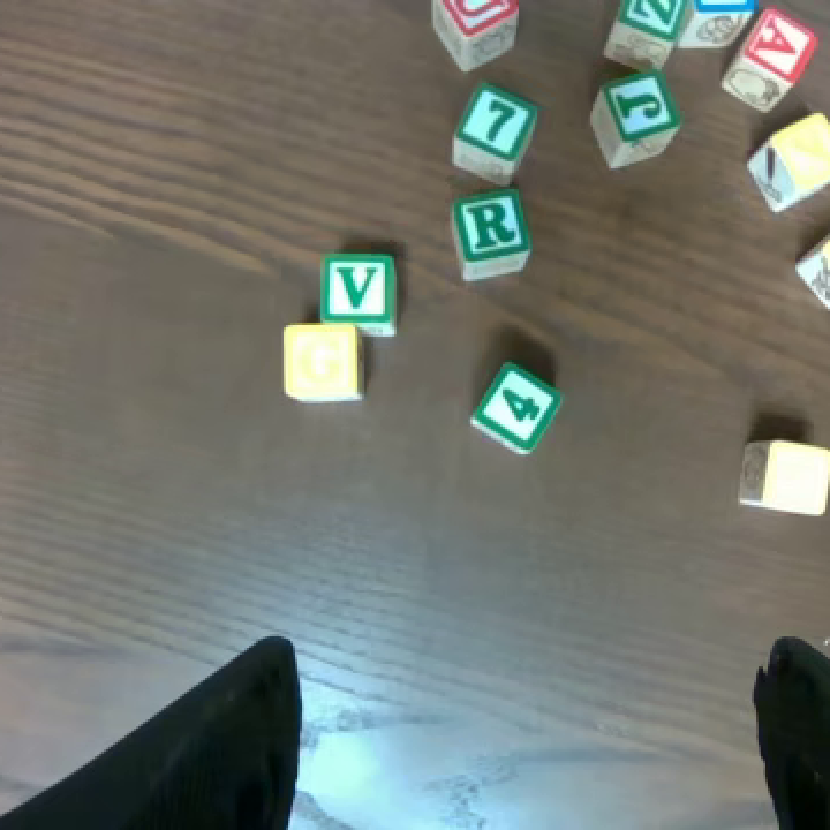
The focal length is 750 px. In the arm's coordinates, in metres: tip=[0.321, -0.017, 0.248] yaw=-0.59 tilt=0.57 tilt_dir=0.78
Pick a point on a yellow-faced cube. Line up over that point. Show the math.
Yellow-faced cube: at (321, 346)
Spot straight below the gripper: (451, 544)
Gap right in the picture ≈ -0.057 m
Gap up in the picture ≈ 0.086 m
Picture right, in the arm's axes = (cos(yaw), sin(yaw)) = (cos(-0.59), sin(-0.59)) = (0.831, -0.556)
Picture up, in the arm's axes = (-sin(yaw), cos(yaw)) = (0.556, 0.831)
Move = gap right × picture right + gap up × picture up = -0.057 × (0.831, -0.556) + 0.086 × (0.556, 0.831) = (0.000, 0.103) m
New position = tip + move = (0.321, -0.017) + (0.000, 0.103) = (0.321, 0.086) m
Distance to move = √(0.000² + 0.103²) = 0.103 m
Lined up to begin with (within 0.02 m)? 0.103 ≥ 0.02, so no
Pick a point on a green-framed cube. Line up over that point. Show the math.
Green-framed cube: at (522, 402)
Spot straight below the gripper: (451, 544)
Gap right in the picture ≈ 0.028 m
Gap up in the picture ≈ 0.064 m
Picture right, in the arm's axes = (cos(yaw), sin(yaw)) = (cos(-0.59), sin(-0.59)) = (0.831, -0.556)
Picture up, in the arm's axes = (-sin(yaw), cos(yaw)) = (0.556, 0.831)
Move = gap right × picture right + gap up × picture up = 0.028 × (0.831, -0.556) + 0.064 × (0.556, 0.831) = (0.059, 0.038) m
New position = tip + move = (0.321, -0.017) + (0.059, 0.038) = (0.380, 0.021) m
Distance to move = √(0.059² + 0.038²) = 0.070 m
Lined up to begin with (within 0.02 m)? 0.070 ≥ 0.02, so no
